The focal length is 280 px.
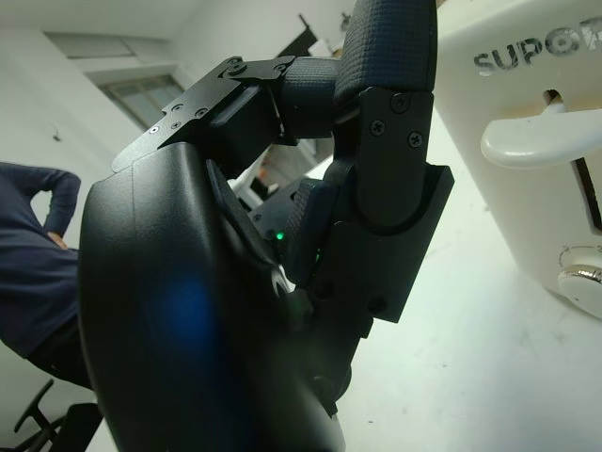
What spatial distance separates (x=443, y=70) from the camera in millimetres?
95

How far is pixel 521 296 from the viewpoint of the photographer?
0.525 ft

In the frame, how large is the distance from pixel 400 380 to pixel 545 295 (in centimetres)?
9.5

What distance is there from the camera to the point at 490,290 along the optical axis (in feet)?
0.573

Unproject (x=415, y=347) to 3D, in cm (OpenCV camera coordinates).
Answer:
(7.9, 8.4, 18.1)

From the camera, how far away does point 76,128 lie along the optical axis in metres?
1.892

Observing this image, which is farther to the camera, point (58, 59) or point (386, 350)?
point (58, 59)

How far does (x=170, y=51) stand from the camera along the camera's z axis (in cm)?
345.4

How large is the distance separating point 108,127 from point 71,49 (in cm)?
87.4

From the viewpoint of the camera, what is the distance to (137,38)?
2.982 metres

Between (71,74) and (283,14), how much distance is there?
2.011 metres

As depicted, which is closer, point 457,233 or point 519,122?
point 519,122

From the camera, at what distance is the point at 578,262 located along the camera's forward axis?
0.110m

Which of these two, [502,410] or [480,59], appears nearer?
[480,59]

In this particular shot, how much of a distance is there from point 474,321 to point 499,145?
0.129m

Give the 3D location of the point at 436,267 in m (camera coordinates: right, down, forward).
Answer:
(0.110, 0.038, 0.214)

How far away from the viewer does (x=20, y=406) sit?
1096 millimetres

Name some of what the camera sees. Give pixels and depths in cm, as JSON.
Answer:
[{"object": "knob", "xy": [581, 282], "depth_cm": 10.4}]
